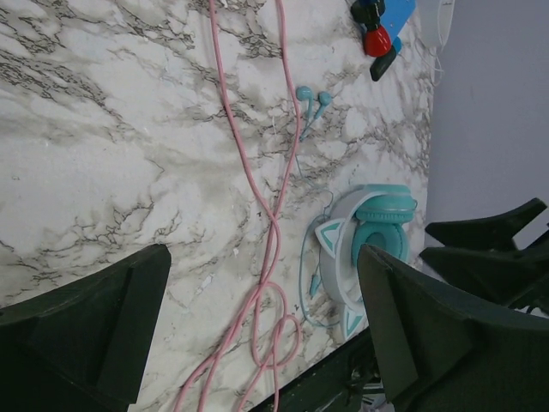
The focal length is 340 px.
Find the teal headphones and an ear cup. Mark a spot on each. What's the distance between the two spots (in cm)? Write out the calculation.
Teal headphones: at (382, 215), depth ≈ 46.4 cm
Ear cup: at (386, 236), depth ≈ 48.1 cm
Offset in the image plane ≈ 3.3 cm
Depth offset = 48.1 − 46.4 = 1.7 cm
Total distance = √(offset in the image plane² + depth offset²) = √(3.3² + 1.7²) = 3.7 cm
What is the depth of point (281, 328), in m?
0.380
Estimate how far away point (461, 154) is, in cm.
77.8
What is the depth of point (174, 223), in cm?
27.0
